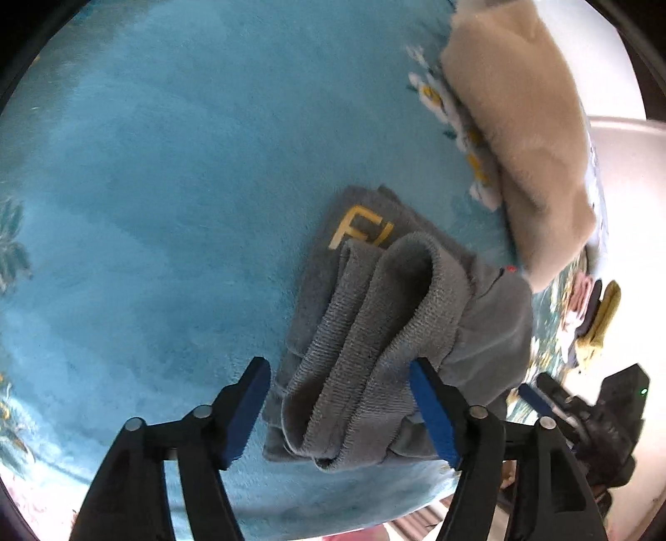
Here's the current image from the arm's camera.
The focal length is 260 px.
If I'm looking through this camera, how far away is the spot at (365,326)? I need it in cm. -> 12.4
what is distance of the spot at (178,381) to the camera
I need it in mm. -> 119
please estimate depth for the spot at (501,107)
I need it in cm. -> 13.6
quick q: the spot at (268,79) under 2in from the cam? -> no
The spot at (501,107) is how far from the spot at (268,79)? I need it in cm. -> 17.9
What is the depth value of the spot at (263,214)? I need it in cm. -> 12.5
